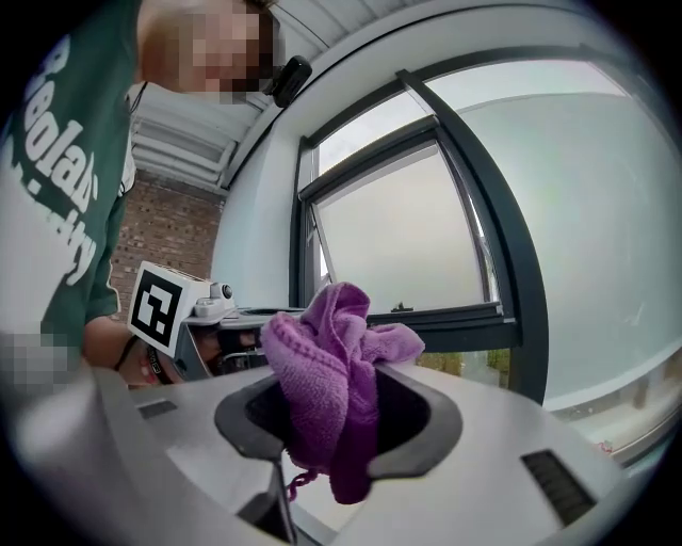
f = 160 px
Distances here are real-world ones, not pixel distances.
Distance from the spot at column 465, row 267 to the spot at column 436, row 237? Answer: approx. 0.161 m
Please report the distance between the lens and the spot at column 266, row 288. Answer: approx. 0.698 m
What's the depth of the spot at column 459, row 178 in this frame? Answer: approx. 0.458 m
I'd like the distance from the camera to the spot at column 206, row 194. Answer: approx. 1.300 m
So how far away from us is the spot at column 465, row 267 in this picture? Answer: approx. 0.513 m
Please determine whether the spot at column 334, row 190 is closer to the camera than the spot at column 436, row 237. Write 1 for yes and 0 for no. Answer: 0
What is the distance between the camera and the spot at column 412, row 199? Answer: approx. 0.630 m
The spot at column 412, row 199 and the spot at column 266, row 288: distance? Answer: approx. 0.765 m
